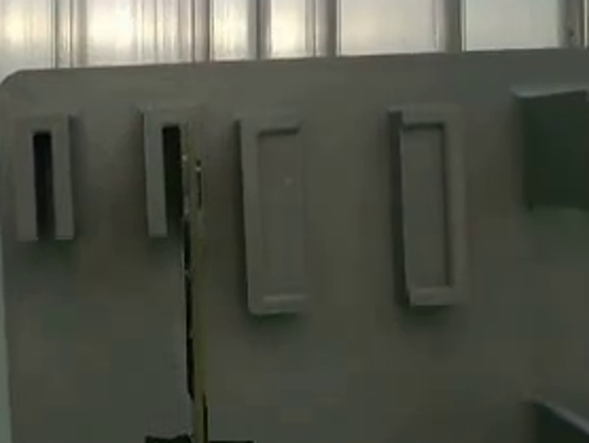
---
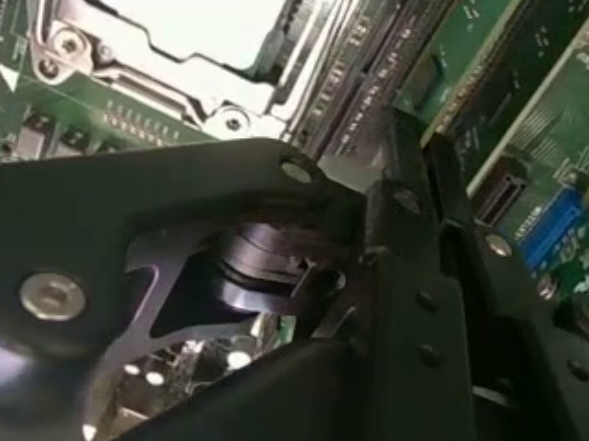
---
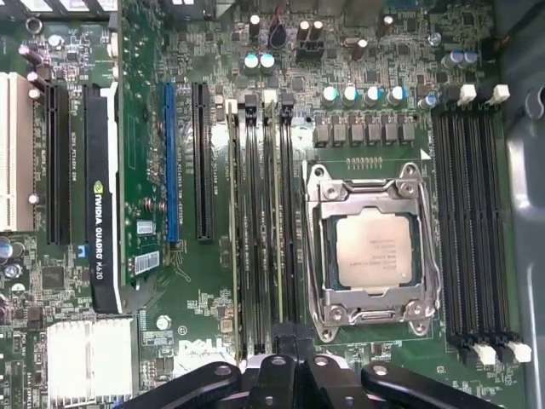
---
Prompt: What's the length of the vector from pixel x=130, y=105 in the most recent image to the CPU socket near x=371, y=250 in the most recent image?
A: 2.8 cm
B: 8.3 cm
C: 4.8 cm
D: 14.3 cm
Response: D: 14.3 cm

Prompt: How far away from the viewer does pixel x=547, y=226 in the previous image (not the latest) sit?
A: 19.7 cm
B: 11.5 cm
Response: A: 19.7 cm

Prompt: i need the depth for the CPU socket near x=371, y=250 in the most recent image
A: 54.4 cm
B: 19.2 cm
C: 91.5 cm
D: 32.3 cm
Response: B: 19.2 cm

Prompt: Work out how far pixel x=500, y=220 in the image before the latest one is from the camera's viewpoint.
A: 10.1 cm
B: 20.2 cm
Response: B: 20.2 cm

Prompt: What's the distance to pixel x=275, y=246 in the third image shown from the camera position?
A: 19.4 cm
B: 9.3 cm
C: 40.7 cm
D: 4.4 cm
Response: A: 19.4 cm

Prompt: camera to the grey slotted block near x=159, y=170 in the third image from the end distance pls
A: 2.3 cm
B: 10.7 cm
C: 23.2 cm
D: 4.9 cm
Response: C: 23.2 cm

